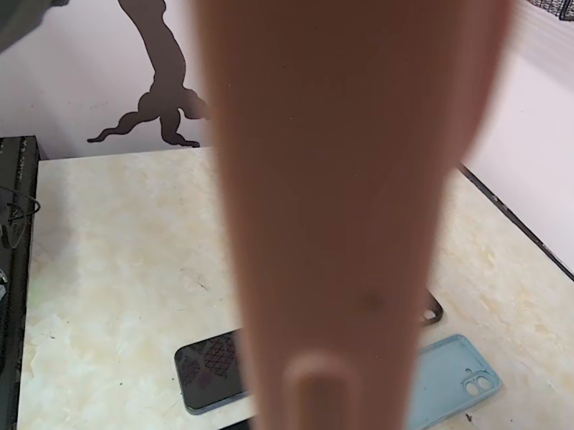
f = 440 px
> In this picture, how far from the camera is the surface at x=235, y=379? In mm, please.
About 460 mm
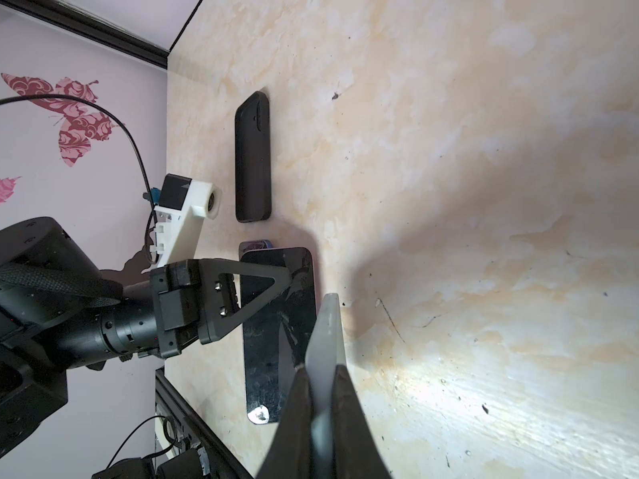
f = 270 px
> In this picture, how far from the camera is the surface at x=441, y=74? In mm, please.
About 180 mm
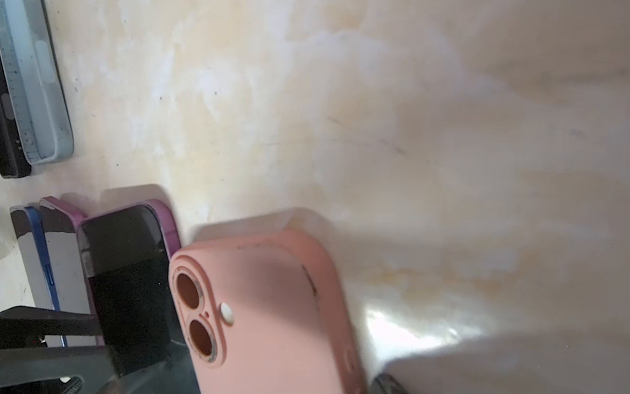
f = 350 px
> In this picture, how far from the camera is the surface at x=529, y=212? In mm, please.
About 75 mm
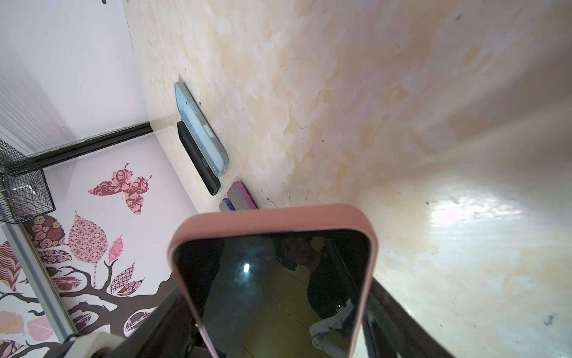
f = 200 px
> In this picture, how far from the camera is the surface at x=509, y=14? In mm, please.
About 66 mm
